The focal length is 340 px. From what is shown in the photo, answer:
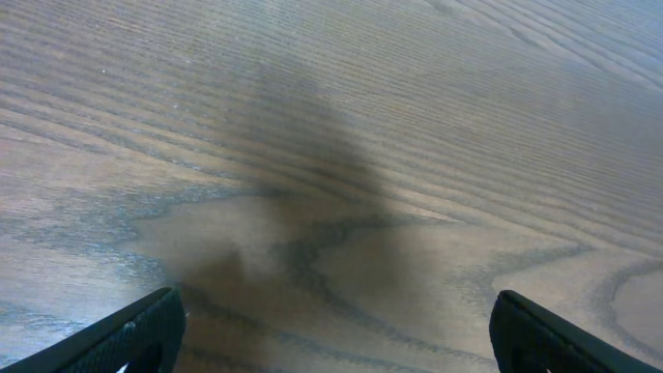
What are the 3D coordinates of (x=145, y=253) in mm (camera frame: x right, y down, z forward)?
(-85, 30, 151)

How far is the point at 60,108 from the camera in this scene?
6.36 inches

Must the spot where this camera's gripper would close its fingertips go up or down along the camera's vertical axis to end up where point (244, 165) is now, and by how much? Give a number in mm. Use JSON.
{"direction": "up", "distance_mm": 45}

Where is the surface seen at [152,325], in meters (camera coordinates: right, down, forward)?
(-0.045, 0.034, 0.082)

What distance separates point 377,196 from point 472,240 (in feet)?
0.219

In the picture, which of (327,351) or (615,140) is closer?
(327,351)

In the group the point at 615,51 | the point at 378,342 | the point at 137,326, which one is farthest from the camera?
the point at 615,51

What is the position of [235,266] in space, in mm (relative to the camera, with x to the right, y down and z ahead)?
(-47, 38, 161)

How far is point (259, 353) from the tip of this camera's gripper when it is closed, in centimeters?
7.7

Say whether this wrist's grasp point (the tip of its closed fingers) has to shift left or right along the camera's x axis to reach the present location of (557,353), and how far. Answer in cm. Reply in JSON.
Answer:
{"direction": "right", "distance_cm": 4.7}

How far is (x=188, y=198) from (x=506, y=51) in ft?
0.902

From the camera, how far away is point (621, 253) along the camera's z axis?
0.789 feet

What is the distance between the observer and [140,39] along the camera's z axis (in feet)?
0.611

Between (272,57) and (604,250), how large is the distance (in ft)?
0.865

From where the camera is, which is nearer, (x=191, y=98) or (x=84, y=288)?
(x=84, y=288)

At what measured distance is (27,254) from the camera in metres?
0.138

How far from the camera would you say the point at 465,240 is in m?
0.205

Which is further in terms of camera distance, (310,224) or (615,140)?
(615,140)

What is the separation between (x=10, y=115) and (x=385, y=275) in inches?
7.75

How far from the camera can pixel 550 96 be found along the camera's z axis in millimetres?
279

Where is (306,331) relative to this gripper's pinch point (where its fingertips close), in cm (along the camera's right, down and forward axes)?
(-1.2, 3.5, 6.5)

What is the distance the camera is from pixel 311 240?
176 millimetres

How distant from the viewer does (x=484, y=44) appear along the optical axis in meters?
0.277

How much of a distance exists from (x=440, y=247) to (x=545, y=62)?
0.213 metres

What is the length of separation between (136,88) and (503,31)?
0.290 m

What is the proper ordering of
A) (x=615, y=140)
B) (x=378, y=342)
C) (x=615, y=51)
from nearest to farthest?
1. (x=378, y=342)
2. (x=615, y=140)
3. (x=615, y=51)

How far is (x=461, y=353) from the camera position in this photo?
0.179 m
